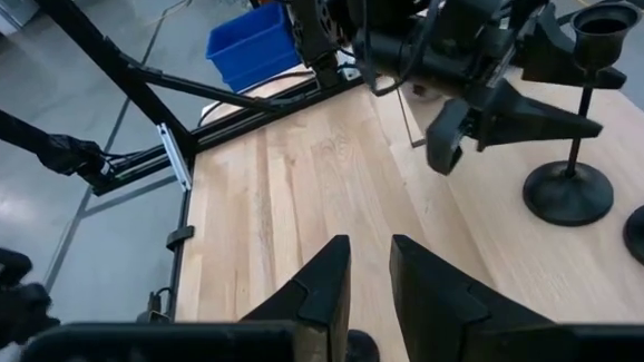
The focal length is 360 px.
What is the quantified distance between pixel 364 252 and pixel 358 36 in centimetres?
31.5

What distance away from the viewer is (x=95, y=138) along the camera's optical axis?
326.0 cm

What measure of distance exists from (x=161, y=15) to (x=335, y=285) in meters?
6.05

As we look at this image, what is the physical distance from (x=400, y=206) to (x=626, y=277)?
0.32 metres

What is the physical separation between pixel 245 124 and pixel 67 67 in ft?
17.96

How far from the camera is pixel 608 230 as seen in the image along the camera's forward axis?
0.930 feet

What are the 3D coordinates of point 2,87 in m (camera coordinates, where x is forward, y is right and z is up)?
(5.378, -4.644, 1.360)

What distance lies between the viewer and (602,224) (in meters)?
0.29

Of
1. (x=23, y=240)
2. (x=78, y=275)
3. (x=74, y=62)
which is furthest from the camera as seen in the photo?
(x=74, y=62)

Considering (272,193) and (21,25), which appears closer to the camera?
(272,193)

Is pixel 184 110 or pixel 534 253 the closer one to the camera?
pixel 534 253

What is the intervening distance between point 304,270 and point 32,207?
3.77 meters

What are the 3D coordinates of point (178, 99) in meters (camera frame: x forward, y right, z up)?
(3.196, -1.250, 0.710)

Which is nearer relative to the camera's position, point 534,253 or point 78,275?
point 534,253

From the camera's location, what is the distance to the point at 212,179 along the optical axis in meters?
0.79

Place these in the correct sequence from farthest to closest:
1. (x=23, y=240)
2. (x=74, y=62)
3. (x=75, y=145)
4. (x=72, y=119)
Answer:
(x=74, y=62) → (x=72, y=119) → (x=23, y=240) → (x=75, y=145)

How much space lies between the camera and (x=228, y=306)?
56.1cm

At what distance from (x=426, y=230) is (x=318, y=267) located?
0.46 m

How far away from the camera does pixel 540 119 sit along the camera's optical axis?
0.804ft

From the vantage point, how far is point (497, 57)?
0.27m

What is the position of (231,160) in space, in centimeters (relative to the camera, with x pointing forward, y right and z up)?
(80.3, -20.0, 4.4)

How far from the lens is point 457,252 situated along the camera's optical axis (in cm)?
47.3

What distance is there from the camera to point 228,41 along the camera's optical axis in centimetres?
273.2
